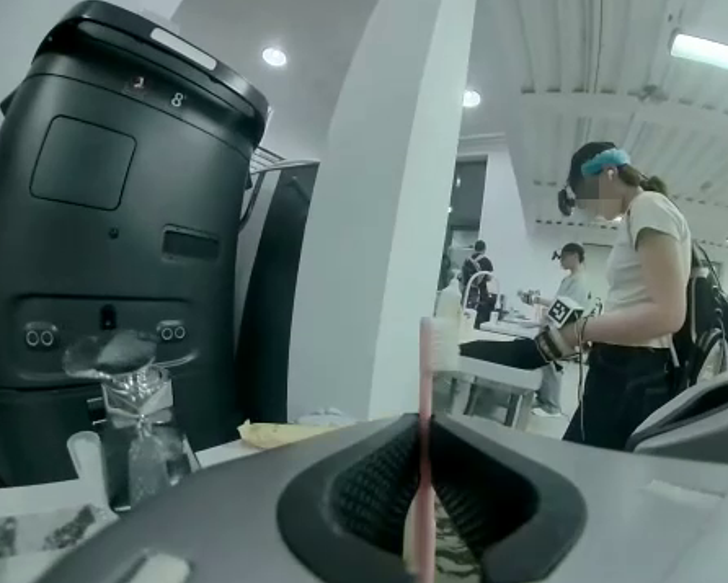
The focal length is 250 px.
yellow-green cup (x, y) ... Yellow-green cup not found.
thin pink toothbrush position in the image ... (x=423, y=458)
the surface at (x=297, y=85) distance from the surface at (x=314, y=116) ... 0.694 m.
